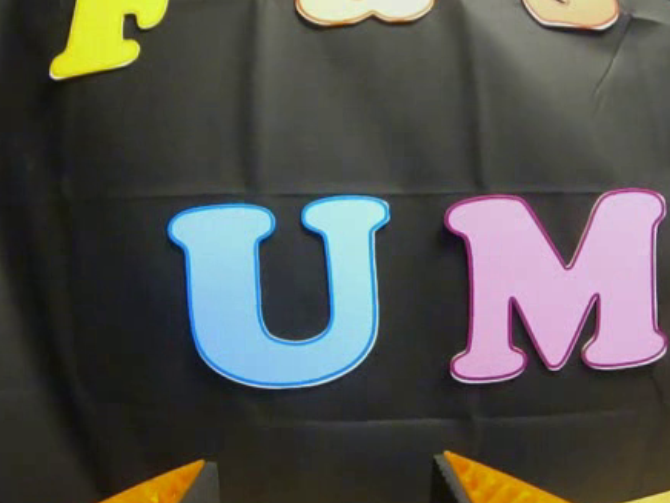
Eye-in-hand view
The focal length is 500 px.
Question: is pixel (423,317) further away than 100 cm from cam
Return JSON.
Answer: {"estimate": false}

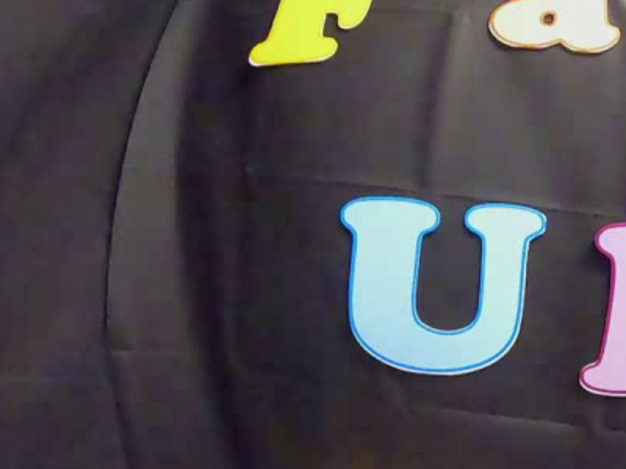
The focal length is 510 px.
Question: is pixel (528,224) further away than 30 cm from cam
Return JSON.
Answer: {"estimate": true}

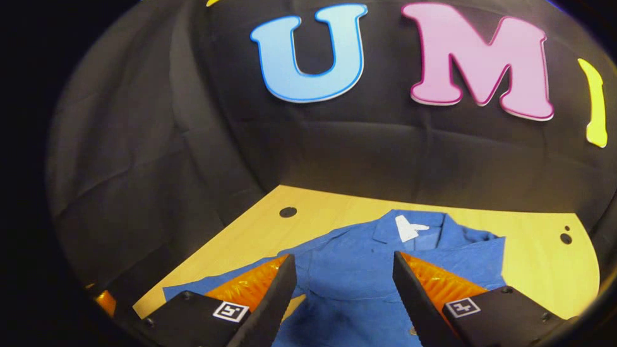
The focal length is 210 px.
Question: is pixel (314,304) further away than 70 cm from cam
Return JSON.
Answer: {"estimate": false}

